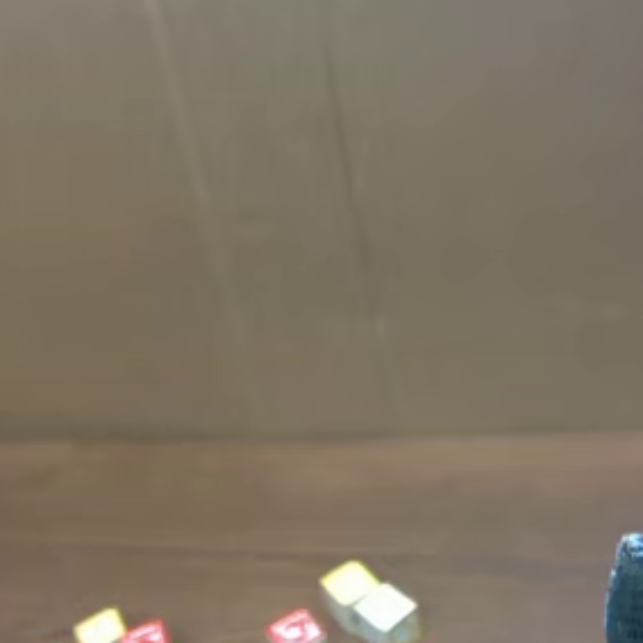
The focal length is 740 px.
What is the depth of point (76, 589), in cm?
63.0
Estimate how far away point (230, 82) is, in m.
0.621
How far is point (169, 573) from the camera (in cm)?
62.0
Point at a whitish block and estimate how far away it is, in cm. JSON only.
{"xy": [387, 607], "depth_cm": 49.1}
